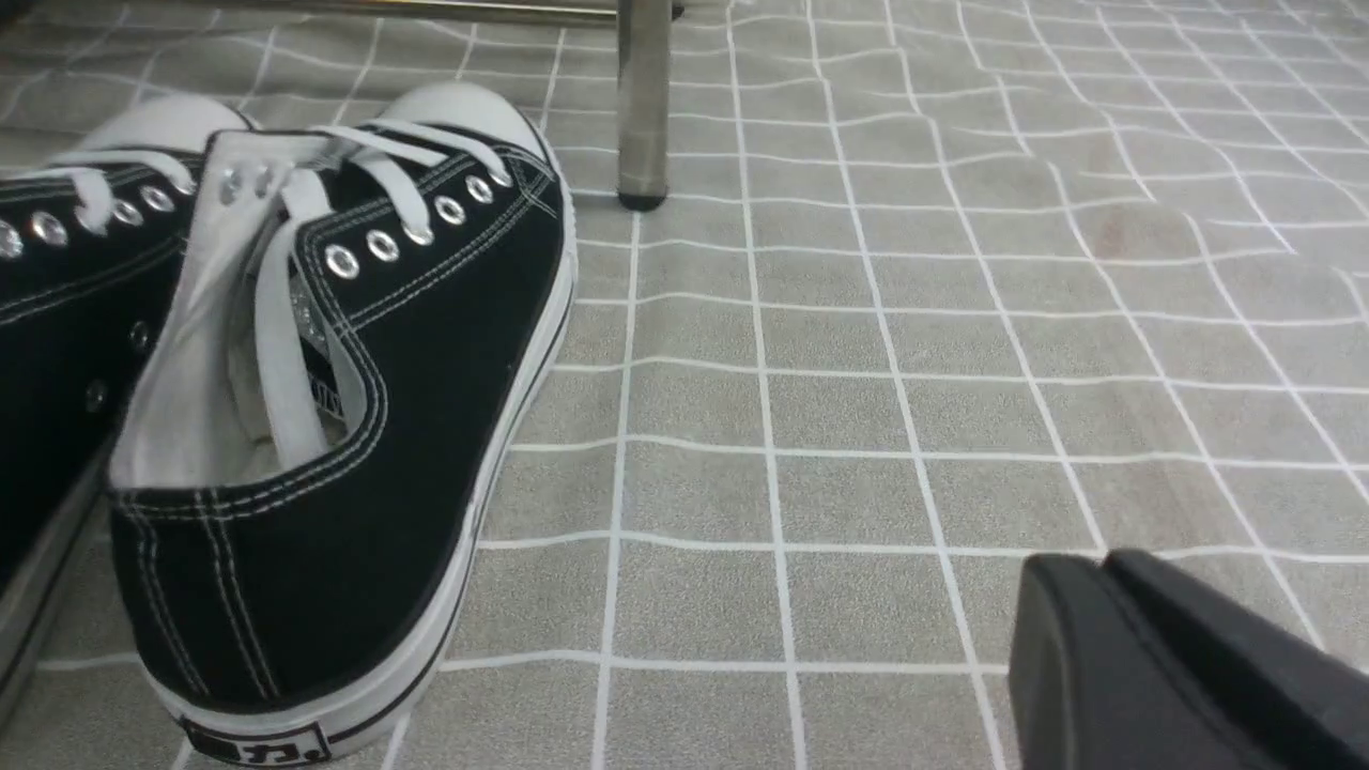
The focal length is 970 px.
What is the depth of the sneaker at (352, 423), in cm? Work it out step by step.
Physical size ≈ 9.3 cm
Edges: (151, 358), (497, 471)
Size in the image = √((497 - 151)² + (471 - 358)²) = 364 px
Depth = focal length × physical size / size in the image = 970 × 9.3 / 364 = 24.8 cm
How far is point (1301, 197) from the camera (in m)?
0.463
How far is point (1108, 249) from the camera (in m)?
0.415
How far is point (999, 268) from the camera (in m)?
0.399
